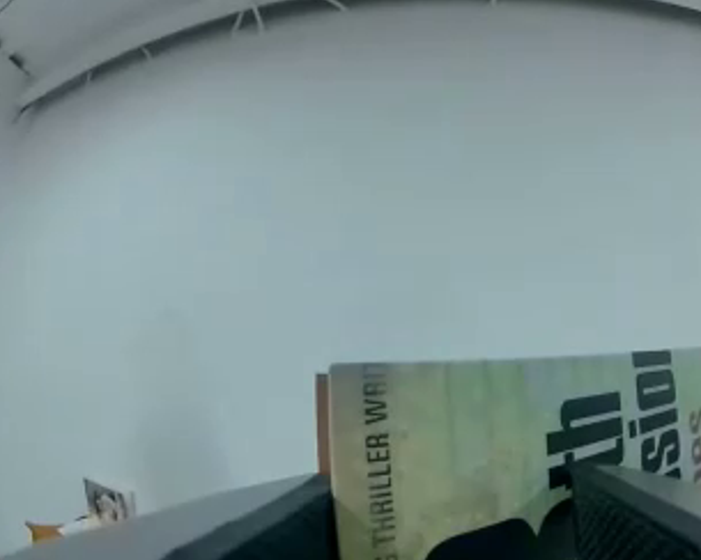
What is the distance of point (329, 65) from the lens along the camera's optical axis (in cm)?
123.0

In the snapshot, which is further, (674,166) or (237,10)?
(237,10)

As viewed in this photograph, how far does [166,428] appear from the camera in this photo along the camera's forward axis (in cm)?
98.2

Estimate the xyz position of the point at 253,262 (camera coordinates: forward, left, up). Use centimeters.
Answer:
(104.8, 28.4, 5.1)

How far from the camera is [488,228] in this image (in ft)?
2.815

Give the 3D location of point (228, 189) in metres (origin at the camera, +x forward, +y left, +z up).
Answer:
(1.172, 0.411, 0.298)

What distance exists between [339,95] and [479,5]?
28.16 inches

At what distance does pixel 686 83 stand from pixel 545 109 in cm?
62.3

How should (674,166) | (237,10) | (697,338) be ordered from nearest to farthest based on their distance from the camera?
(697,338) → (674,166) → (237,10)

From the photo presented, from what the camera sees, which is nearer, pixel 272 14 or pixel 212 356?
pixel 212 356

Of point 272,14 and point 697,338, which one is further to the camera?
point 272,14

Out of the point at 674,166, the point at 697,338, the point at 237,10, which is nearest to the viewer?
the point at 697,338

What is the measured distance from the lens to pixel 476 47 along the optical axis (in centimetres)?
106.9

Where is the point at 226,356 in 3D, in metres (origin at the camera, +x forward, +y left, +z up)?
(0.985, 0.353, -0.210)

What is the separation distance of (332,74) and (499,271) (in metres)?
0.952

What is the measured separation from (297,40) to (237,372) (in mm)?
1306

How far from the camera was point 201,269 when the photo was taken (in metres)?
1.105

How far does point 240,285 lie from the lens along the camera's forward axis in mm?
1040

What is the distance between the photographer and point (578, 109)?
2.885 feet

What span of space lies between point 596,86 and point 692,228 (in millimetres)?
588

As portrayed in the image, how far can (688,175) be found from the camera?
705 millimetres

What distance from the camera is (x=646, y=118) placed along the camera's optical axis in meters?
0.797

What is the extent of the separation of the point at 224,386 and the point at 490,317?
74.1cm
